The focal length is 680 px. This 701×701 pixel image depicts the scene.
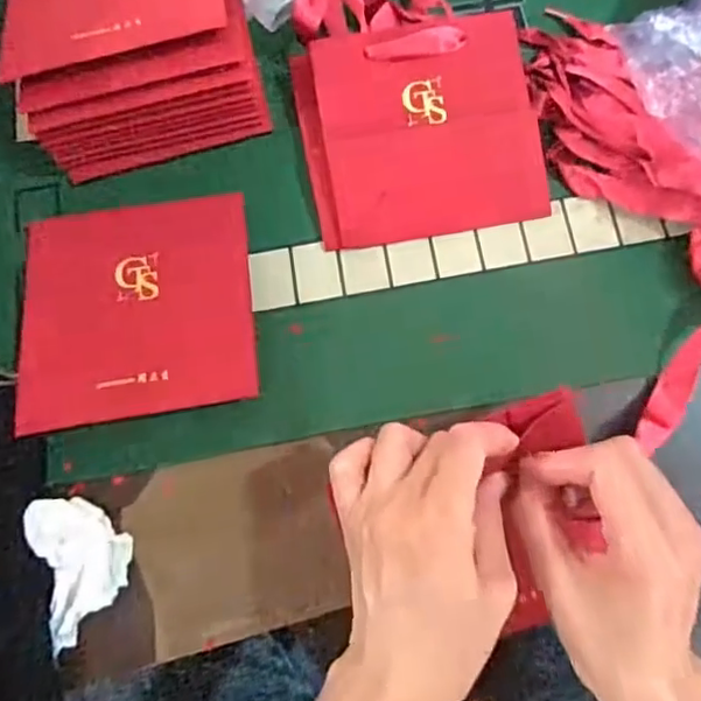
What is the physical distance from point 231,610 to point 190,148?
28.9 centimetres

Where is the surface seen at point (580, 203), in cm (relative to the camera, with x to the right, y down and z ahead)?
(15.5, -10.0, 43.8)

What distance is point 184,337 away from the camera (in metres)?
0.437

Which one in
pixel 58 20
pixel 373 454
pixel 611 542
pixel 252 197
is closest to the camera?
pixel 611 542

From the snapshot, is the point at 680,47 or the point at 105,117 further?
the point at 105,117

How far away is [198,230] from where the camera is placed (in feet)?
1.475

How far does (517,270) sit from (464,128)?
0.100 m

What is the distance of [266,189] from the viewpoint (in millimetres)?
471

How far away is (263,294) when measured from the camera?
44.5cm

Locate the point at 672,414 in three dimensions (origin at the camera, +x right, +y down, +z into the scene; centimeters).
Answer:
(18.8, 3.5, 39.5)

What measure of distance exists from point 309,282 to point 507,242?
0.440ft

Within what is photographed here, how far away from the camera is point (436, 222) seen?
44.2cm

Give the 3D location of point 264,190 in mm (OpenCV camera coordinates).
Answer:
(-61, -115, 473)

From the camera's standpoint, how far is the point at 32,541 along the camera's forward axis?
0.424 m

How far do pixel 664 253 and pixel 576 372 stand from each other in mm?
99

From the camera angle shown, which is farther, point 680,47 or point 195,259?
point 195,259

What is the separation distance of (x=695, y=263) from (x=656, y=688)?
9.17 inches

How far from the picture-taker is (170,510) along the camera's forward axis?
1.436ft

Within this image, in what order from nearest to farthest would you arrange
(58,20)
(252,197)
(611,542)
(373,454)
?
(611,542), (373,454), (58,20), (252,197)

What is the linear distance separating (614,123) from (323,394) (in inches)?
10.01

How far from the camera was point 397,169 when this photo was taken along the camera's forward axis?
438mm

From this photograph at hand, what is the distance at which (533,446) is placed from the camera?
0.365 m
